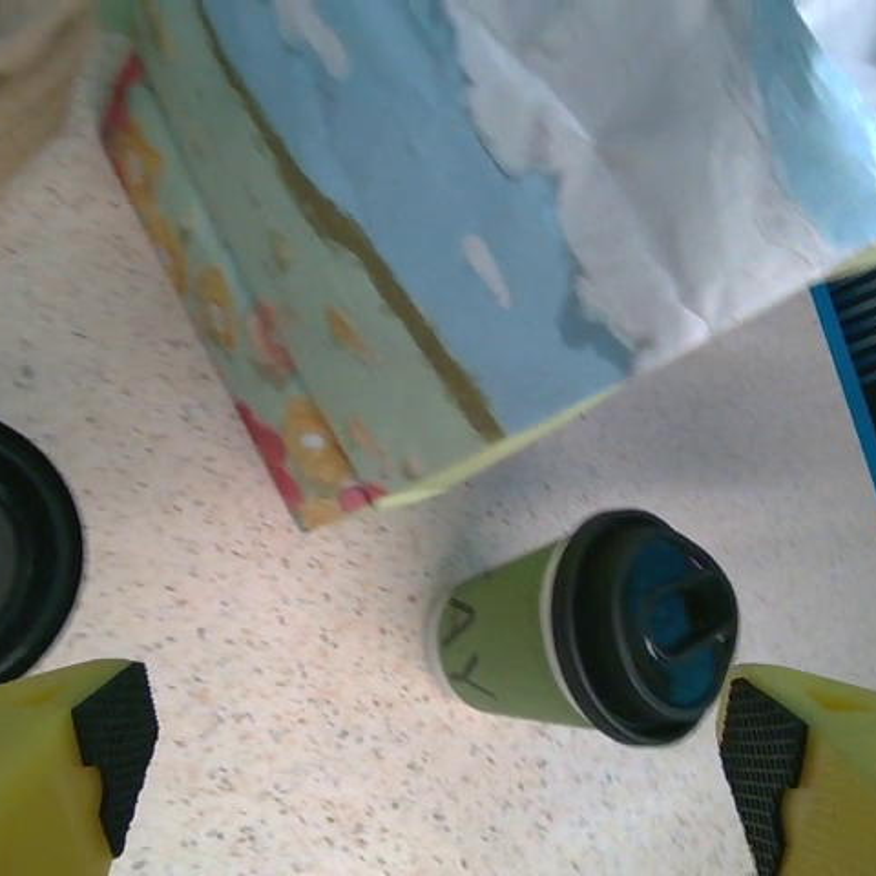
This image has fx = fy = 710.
To grasp the cup seen at (606, 630), the gripper must open about 8.3 centimetres.
At its longest, the cup seen at (606, 630) measures roughly 11.9 centimetres.
The Euclidean distance from the cup seen at (606, 630) to the black lid seen at (643, 603) measures 2.0 centimetres.
